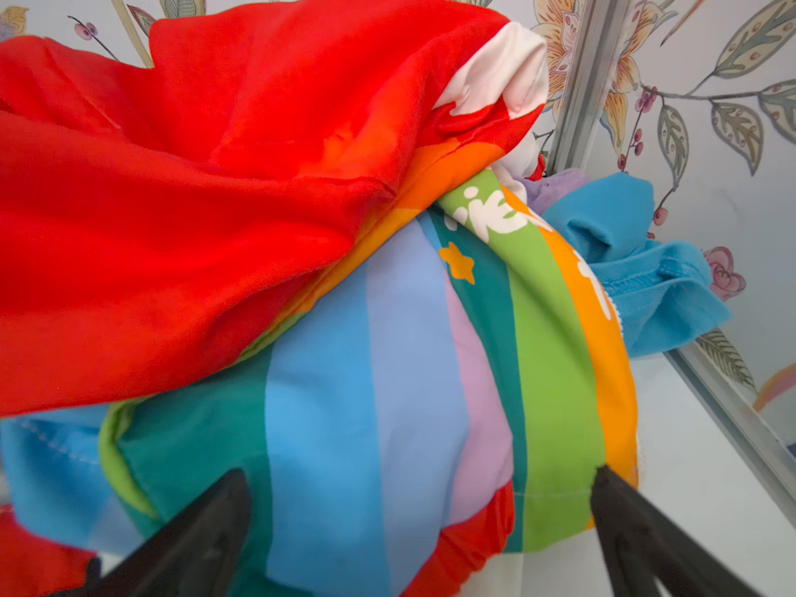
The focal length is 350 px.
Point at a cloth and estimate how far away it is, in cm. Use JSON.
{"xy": [656, 279], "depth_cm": 18.9}
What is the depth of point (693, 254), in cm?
19.2
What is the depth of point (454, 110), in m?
0.18
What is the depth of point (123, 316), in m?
0.08
